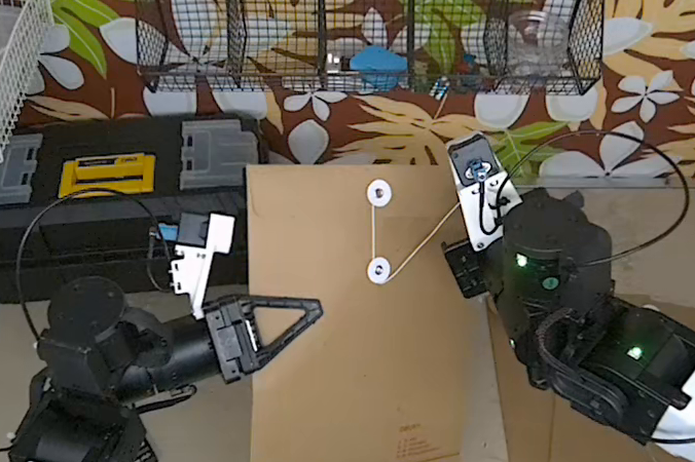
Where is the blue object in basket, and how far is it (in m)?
(382, 67), 0.961 m
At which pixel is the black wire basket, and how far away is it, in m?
(326, 10), 0.991 m
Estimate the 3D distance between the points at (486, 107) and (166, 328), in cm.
71.1
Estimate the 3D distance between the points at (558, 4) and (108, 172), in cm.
63.4
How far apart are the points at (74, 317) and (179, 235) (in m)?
0.120
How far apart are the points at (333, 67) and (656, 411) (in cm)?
62.2
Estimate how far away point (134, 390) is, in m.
0.612
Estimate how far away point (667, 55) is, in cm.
108.2
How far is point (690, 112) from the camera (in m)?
1.164
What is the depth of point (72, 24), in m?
1.040
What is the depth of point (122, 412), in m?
0.589
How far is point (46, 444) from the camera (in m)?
0.561
